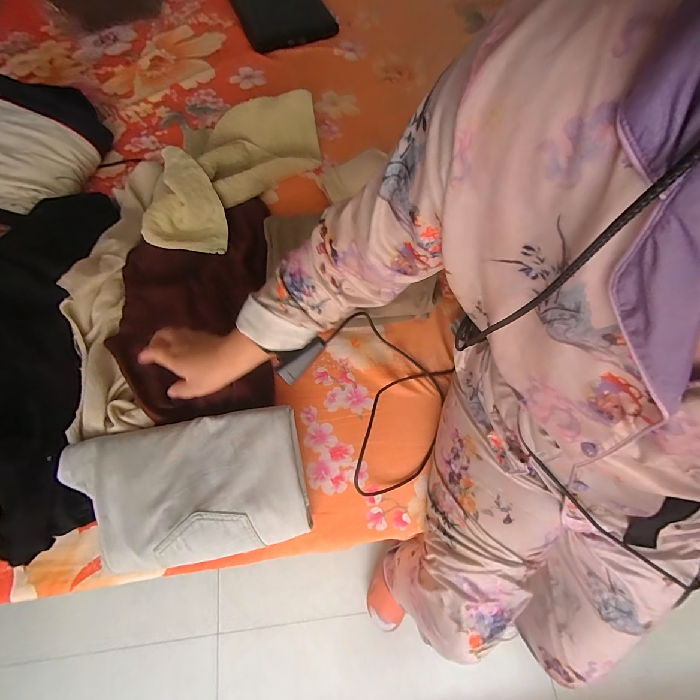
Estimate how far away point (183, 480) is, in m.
0.44
